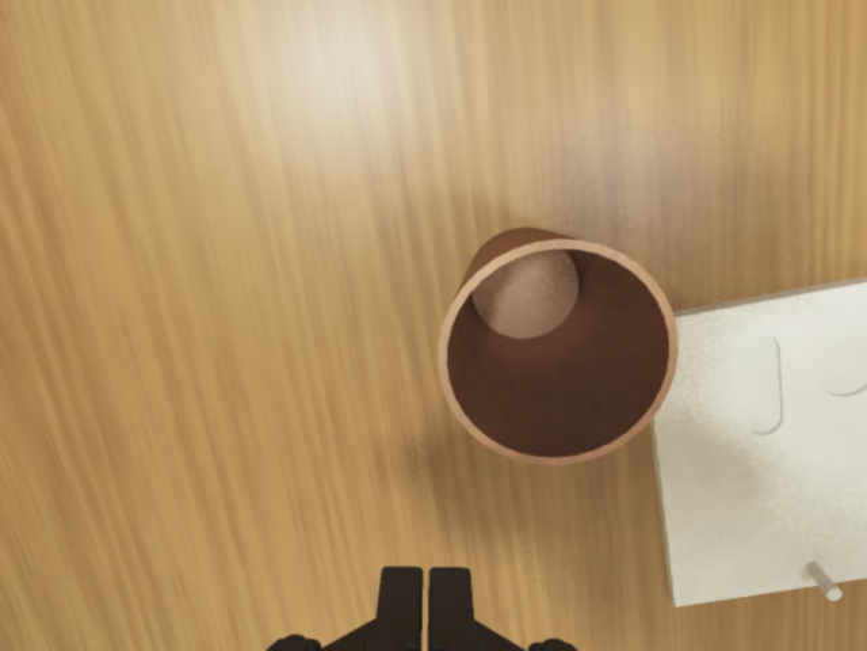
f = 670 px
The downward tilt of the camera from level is 73°.
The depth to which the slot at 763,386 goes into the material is 3 mm.
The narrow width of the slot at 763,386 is 18 mm.
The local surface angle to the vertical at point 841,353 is 90°.
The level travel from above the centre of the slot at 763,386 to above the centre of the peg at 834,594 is 111 mm.
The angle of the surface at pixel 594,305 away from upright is 7°.
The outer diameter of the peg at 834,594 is 7 mm.
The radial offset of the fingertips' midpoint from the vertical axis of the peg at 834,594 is 240 mm.
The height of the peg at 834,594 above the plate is 22 mm.
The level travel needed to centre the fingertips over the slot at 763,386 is 162 mm.
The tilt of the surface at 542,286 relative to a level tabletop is 0°.
